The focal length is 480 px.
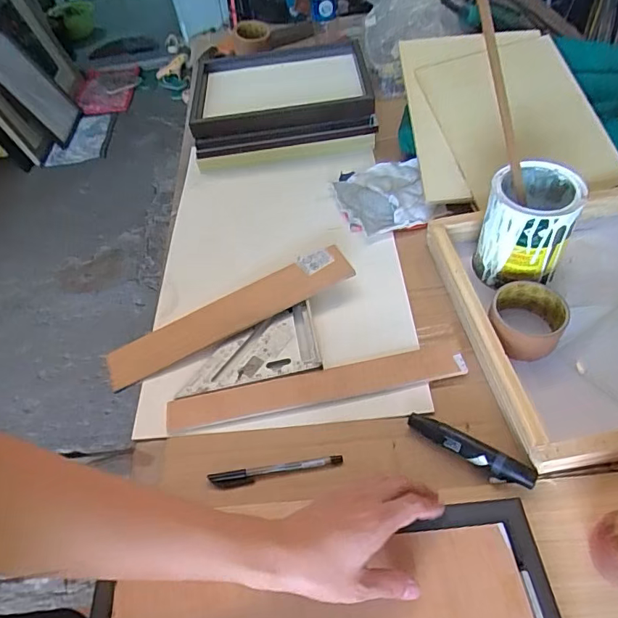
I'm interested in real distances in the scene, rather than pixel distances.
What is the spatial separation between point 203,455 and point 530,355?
391mm

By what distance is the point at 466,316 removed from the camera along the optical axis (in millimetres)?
608

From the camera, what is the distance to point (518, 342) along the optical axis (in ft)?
1.827

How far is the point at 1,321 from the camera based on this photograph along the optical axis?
1769mm

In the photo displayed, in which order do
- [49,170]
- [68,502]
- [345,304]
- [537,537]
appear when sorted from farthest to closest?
[49,170], [345,304], [537,537], [68,502]

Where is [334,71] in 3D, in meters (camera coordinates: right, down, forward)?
(0.052, -0.498, 1.009)

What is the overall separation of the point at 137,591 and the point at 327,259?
43.8 centimetres

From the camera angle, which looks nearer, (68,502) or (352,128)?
(68,502)

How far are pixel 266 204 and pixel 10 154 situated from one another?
2.222 metres

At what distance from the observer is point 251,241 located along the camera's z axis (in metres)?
0.752

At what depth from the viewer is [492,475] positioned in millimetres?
487

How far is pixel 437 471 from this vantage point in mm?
503

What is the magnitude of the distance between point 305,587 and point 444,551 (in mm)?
144

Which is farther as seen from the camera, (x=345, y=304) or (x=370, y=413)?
(x=345, y=304)

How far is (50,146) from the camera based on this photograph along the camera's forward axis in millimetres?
2455

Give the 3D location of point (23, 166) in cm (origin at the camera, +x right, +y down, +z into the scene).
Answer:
(-145.6, -72.7, 245.4)

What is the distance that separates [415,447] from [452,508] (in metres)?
0.080

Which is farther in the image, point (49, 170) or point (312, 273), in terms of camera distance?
point (49, 170)

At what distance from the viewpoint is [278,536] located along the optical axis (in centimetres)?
36.6

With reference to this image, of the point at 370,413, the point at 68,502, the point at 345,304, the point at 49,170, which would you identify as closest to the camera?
the point at 68,502

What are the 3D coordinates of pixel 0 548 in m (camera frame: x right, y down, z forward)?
(-0.195, 0.151, 0.304)

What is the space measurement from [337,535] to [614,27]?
7.082ft

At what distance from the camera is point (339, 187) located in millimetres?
813
